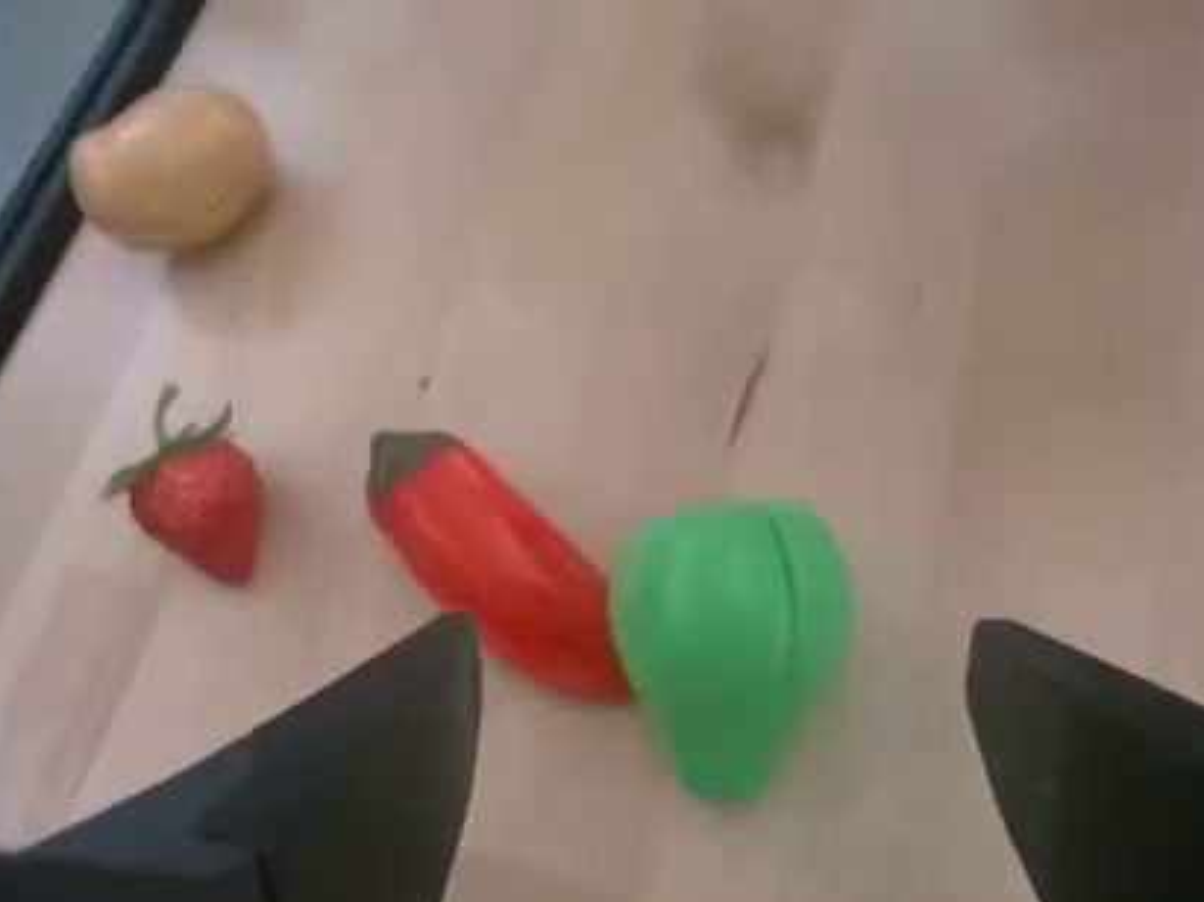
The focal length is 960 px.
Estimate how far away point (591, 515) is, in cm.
24.1
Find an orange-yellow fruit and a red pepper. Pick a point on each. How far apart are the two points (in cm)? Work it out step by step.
Orange-yellow fruit: at (174, 166), depth ~ 27.1 cm
Red pepper: at (497, 562), depth ~ 21.3 cm
Gap across the image ~ 15.0 cm
Depth gap = 27.1 - 21.3 = 5.8 cm
Straight-line distance = sqrt(gap across the image**2 + depth gap**2) = sqrt(15.0**2 + 5.8**2) = 16.1 cm
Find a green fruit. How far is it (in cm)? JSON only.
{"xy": [732, 636], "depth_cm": 18.6}
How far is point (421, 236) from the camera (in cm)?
28.6
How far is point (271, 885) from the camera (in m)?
0.06
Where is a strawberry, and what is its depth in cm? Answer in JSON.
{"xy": [198, 500], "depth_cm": 23.2}
